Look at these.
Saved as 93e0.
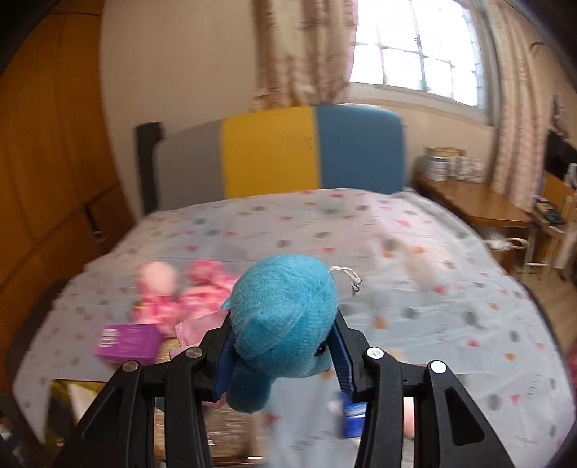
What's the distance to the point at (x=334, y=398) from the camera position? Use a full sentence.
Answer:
The depth of the point at (x=334, y=398) is 0.263m.
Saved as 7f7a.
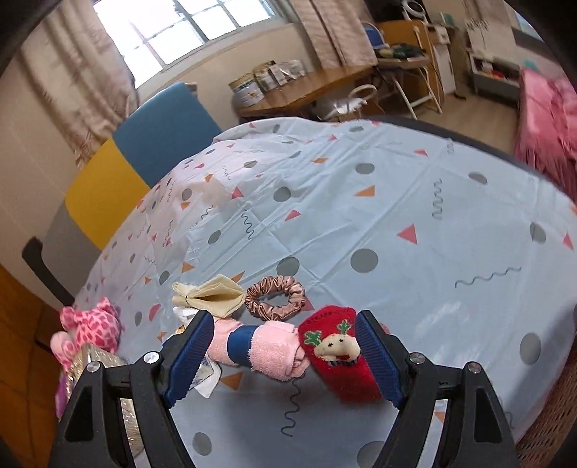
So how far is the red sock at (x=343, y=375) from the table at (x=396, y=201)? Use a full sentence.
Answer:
The red sock at (x=343, y=375) and the table at (x=396, y=201) sit about 0.216m from each other.
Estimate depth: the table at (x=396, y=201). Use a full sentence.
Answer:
The table at (x=396, y=201) sits 0.255m from the camera.
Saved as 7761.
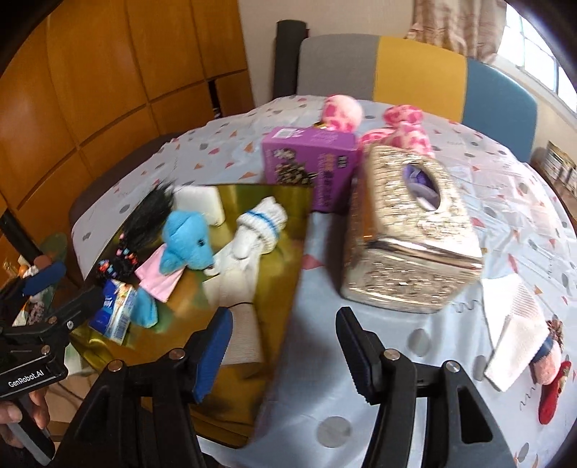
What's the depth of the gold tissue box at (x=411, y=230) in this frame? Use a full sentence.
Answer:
The estimated depth of the gold tissue box at (x=411, y=230) from the camera is 0.145m.
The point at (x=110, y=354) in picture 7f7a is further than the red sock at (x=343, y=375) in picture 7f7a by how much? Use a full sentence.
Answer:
The offset in depth of the point at (x=110, y=354) in picture 7f7a relative to the red sock at (x=343, y=375) in picture 7f7a is 0.118m.
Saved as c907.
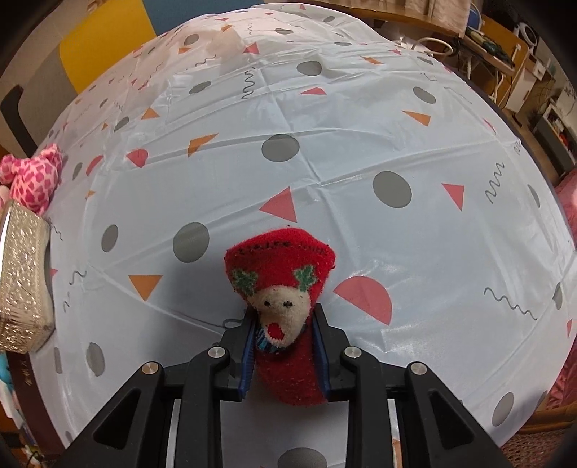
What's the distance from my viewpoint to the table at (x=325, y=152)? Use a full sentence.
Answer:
In camera coordinates, the table at (x=325, y=152) has a depth of 0.159m.
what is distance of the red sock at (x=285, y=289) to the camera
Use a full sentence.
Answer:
The camera is separated from the red sock at (x=285, y=289) by 0.093m.
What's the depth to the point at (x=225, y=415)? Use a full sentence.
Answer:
Measured from the camera, the point at (x=225, y=415) is 0.108m away.
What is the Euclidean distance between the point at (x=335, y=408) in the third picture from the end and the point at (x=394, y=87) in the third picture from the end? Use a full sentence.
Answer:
A string stretched from the point at (x=335, y=408) in the third picture from the end to the point at (x=394, y=87) in the third picture from the end would measure 1.760m.
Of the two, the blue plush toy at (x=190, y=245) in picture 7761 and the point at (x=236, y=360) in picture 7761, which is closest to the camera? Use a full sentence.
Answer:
Of the point at (x=236, y=360) in picture 7761 and the blue plush toy at (x=190, y=245) in picture 7761, the one nearer the lens is the point at (x=236, y=360) in picture 7761.
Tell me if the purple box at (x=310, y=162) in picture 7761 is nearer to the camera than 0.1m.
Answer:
No.
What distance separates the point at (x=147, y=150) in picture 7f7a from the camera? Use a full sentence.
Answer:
The point at (x=147, y=150) in picture 7f7a is at a depth of 0.697m.
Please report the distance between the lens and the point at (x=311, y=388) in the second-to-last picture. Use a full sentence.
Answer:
Along the camera's viewing axis, the point at (x=311, y=388) in the second-to-last picture is 0.171m out.
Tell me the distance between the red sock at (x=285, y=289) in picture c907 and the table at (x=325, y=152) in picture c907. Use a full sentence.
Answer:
A straight line from the red sock at (x=285, y=289) in picture c907 to the table at (x=325, y=152) in picture c907 would be 0.119m long.
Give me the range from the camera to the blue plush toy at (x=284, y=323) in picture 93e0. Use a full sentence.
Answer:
The blue plush toy at (x=284, y=323) in picture 93e0 sits 0.077m from the camera.
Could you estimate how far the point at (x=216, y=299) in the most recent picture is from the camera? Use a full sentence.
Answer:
In camera coordinates, the point at (x=216, y=299) in the most recent picture has a depth of 0.135m.
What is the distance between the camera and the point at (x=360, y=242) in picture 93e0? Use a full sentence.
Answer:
The point at (x=360, y=242) in picture 93e0 lies at roughly 0.501m from the camera.
